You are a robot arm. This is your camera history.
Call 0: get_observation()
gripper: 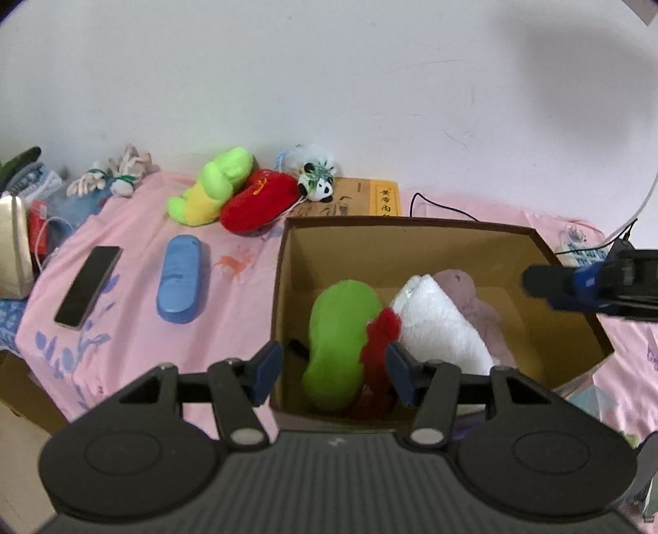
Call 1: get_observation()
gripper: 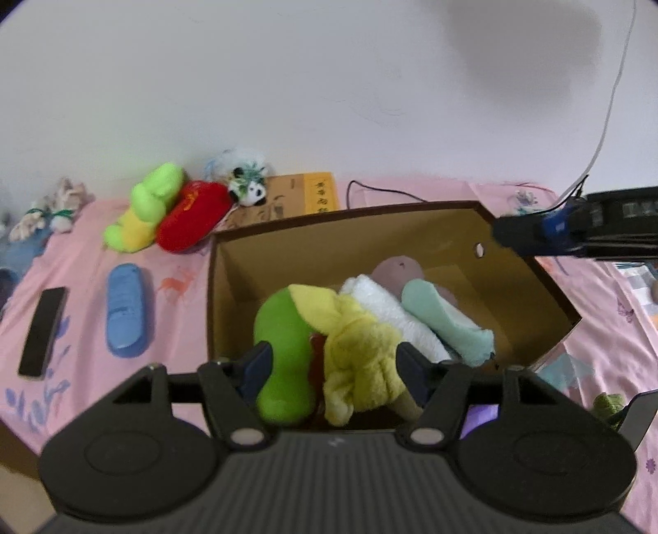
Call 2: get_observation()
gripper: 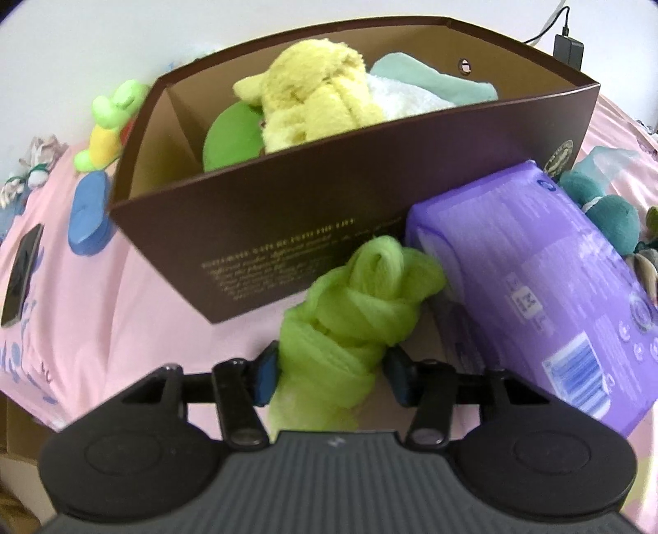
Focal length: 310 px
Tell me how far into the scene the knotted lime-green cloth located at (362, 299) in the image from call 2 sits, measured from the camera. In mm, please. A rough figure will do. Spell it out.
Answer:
One hundred twenty-two millimetres
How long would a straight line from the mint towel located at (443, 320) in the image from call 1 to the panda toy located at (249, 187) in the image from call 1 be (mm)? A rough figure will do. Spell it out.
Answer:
Three hundred seventy-nine millimetres
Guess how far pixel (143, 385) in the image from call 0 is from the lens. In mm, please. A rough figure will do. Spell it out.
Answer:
Seventy-seven millimetres
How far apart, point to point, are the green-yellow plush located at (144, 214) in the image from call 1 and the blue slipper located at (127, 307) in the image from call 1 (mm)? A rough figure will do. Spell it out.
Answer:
One hundred fifty-two millimetres
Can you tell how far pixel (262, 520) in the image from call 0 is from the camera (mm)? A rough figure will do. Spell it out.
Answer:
Thirty-five millimetres
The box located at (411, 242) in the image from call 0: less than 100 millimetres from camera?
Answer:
No
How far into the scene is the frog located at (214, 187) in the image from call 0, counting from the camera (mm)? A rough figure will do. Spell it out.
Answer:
Four hundred thirty-nine millimetres
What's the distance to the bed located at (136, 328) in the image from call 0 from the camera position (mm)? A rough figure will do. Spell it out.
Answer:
Three hundred thirty-two millimetres
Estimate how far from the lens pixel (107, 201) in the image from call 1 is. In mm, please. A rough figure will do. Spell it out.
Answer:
Five hundred eighteen millimetres
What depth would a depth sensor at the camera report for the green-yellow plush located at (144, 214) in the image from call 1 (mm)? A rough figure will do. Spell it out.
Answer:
Three hundred eighty-nine millimetres
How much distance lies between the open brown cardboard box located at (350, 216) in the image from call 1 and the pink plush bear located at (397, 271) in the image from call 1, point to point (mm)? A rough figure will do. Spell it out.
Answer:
Eighty millimetres
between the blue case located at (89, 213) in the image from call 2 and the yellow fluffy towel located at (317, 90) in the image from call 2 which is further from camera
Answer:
The blue case
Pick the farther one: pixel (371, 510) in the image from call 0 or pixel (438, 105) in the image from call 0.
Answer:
Pixel (438, 105) in the image from call 0
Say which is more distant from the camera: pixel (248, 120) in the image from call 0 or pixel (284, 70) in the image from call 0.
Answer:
Pixel (248, 120) in the image from call 0
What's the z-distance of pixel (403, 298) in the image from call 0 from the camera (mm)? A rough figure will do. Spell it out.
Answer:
Two hundred seventy millimetres
